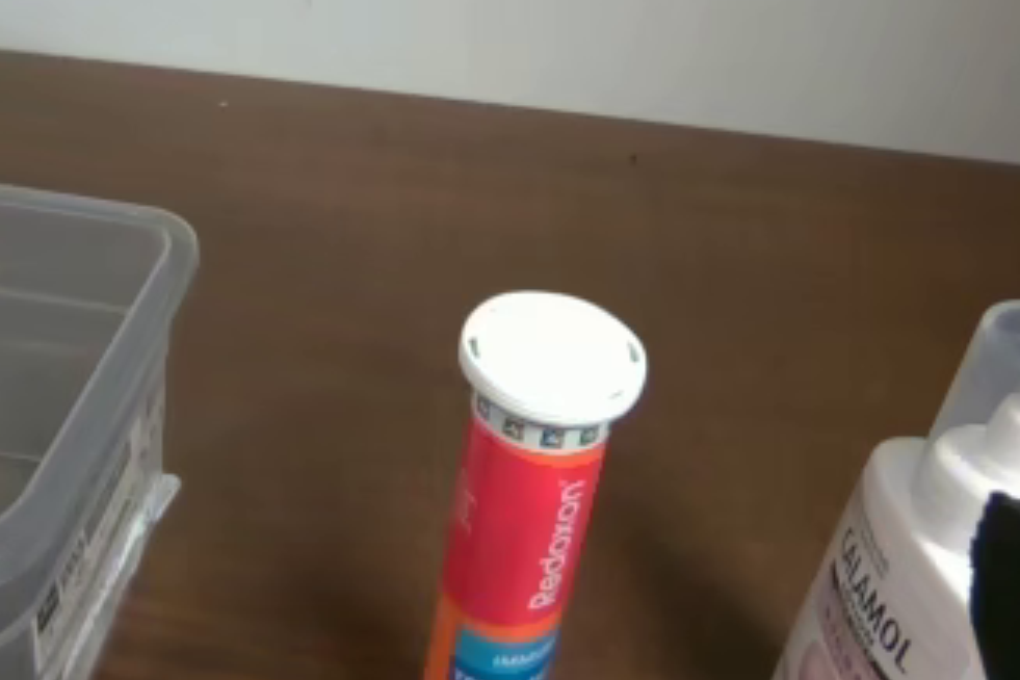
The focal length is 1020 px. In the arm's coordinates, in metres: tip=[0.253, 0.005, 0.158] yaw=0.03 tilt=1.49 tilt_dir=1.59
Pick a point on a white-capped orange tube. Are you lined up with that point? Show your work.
White-capped orange tube: at (544, 534)
Spot straight below the gripper: below the picture
Error right in the picture ≈ 0.033 m
Error up in the picture ≈ 0.071 m
Picture right, in the arm's axes = (cos(yaw), sin(yaw)) = (cos(0.03), sin(0.03)) = (1.000, 0.030)
Picture up, in the arm's axes = (-sin(yaw), cos(yaw)) = (-0.030, 1.000)
Move = error right * picture right + error up * picture up = 0.033 * (1.000, 0.030) + 0.071 * (-0.030, 1.000) = (0.031, 0.072) m
Goal = tip + move = (0.253, 0.005) + (0.031, 0.072) = (0.284, 0.077) m
Distance to move = sqrt(0.031^2 + 0.072^2) = 0.078 m
Lined up (within 0.02 m)? 0.078 >= 0.02, so no
